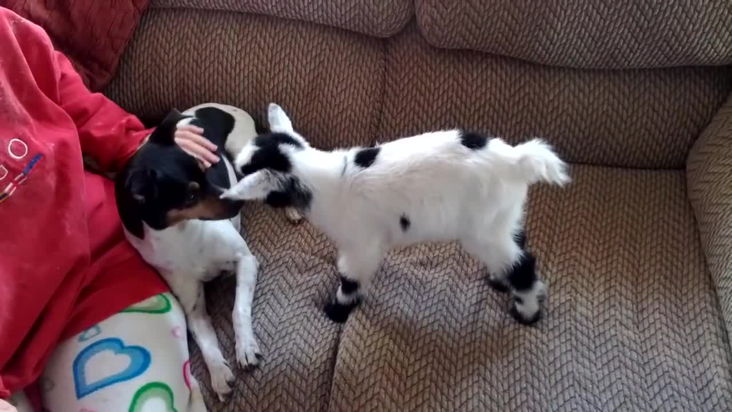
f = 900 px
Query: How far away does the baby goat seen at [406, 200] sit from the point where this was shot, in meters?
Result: About 1.169 meters
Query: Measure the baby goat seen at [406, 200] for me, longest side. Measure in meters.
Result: About 0.380 meters
